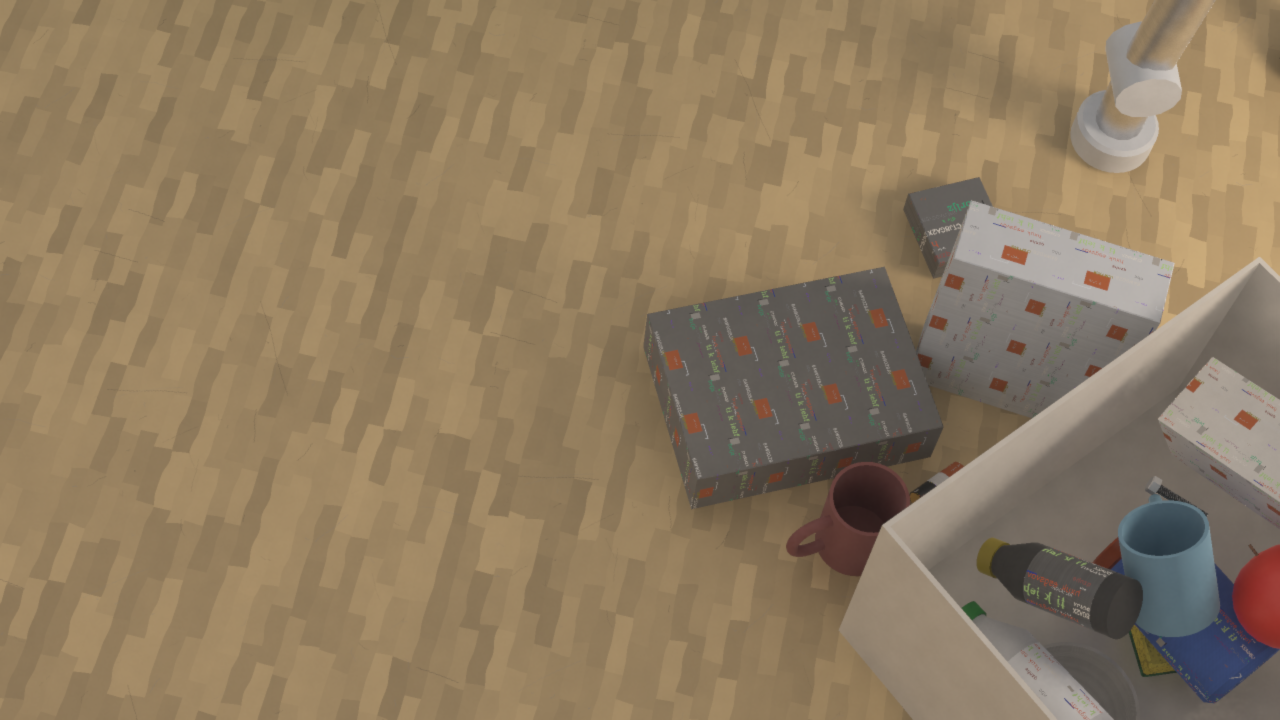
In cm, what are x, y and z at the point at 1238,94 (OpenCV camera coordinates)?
(58.7, -26.0, 191.9)

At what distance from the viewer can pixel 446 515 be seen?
1.660m

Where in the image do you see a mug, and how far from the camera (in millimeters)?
[858, 506], 1681 millimeters

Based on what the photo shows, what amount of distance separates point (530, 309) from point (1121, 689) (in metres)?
0.606

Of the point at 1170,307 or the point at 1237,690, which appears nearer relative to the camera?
the point at 1237,690

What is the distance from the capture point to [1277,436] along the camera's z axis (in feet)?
4.956

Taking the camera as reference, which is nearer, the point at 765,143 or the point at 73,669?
the point at 73,669

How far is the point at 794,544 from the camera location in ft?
5.257

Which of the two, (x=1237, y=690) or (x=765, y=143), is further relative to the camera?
(x=765, y=143)

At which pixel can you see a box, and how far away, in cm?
[789, 386], 166.7 cm

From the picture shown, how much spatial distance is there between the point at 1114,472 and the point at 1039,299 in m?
0.222

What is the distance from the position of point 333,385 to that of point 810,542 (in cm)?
43.7

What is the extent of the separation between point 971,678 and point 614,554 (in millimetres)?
342

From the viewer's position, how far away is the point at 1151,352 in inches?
61.47

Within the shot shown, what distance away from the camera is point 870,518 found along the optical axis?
167.6cm

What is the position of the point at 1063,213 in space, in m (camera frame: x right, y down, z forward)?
(0.398, -0.138, 1.841)

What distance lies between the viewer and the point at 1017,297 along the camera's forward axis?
158.2cm

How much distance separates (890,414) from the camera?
166.0 cm

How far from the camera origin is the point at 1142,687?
1619 mm
